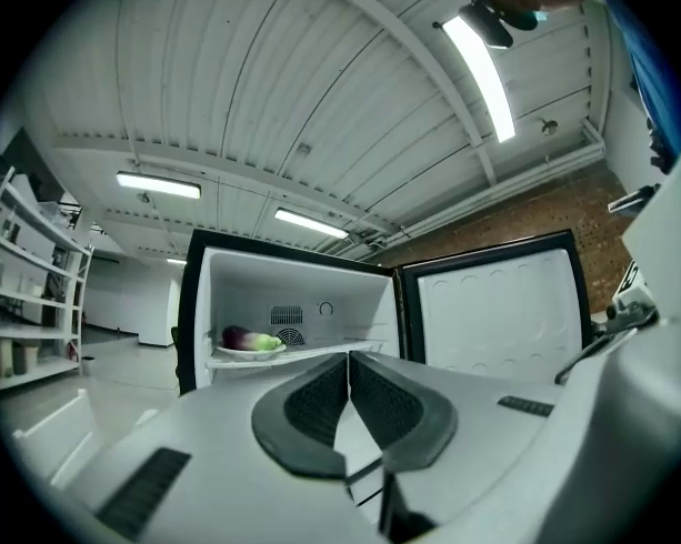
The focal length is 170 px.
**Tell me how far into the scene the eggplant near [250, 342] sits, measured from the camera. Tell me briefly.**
Somewhere near 237mm.

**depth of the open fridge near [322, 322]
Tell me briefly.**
Roughly 488mm from the viewpoint.

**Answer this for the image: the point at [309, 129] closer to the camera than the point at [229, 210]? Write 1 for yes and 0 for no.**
1

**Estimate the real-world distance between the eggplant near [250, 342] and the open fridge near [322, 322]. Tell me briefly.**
It comes to 269mm.

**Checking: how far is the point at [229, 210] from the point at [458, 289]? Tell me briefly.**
Around 3149mm, point to point.

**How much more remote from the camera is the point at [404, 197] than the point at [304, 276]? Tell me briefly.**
2065mm behind.

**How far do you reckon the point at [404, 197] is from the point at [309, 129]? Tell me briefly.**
Best guess: 1698mm.

